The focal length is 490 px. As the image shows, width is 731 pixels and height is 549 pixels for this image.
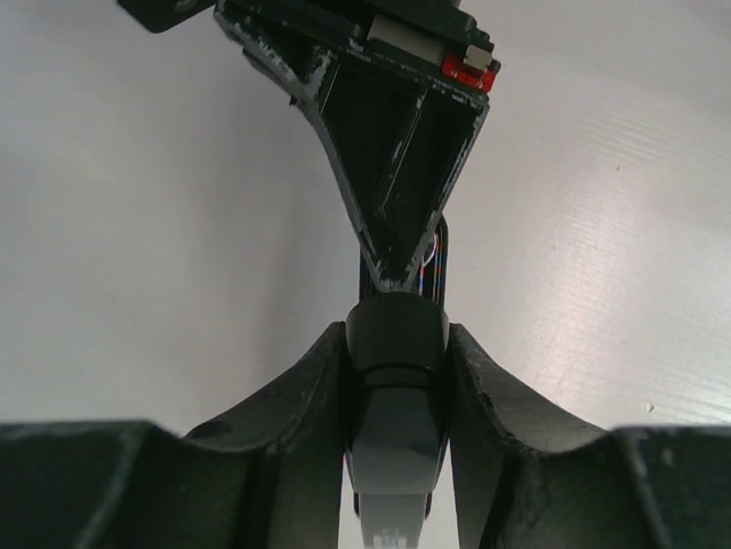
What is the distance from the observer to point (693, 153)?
30.0 cm

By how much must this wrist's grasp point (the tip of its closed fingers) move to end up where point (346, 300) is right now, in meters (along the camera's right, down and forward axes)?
(-0.020, -0.004, 0.139)

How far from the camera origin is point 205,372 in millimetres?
284

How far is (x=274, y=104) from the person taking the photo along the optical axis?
28.6 centimetres

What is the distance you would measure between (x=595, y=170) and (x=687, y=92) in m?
0.082

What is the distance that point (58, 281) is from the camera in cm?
28.0

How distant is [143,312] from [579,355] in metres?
0.258

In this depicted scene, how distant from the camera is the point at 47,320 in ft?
0.919

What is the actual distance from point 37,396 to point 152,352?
0.064 meters

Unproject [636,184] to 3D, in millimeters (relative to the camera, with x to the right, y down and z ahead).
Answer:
(171, -57, 297)

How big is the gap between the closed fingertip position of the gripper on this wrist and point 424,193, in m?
0.063

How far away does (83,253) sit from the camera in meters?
0.281

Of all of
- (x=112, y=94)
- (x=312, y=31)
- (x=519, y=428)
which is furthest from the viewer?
(x=112, y=94)

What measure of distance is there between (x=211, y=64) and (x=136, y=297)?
0.137 metres

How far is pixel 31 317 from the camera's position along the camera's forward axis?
28.0 centimetres

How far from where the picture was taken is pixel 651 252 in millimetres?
298

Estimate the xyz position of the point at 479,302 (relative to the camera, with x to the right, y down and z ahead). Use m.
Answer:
(0.069, 0.017, 0.292)

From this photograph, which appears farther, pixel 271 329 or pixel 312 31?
pixel 271 329

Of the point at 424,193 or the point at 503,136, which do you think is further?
the point at 503,136

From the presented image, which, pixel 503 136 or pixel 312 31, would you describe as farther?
pixel 503 136

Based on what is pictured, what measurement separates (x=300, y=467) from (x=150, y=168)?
0.259m

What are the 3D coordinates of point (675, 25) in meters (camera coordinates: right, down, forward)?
(0.198, -0.159, 0.299)

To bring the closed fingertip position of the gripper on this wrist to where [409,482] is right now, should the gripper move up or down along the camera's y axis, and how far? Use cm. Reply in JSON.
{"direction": "down", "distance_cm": 3.5}

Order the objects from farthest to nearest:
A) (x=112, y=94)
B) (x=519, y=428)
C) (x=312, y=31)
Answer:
1. (x=112, y=94)
2. (x=312, y=31)
3. (x=519, y=428)

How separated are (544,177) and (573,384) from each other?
0.129 metres

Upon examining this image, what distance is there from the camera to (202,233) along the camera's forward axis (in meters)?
0.284

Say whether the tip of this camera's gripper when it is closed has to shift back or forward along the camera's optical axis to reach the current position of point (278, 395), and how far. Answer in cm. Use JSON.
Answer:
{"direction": "back", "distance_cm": 5.7}
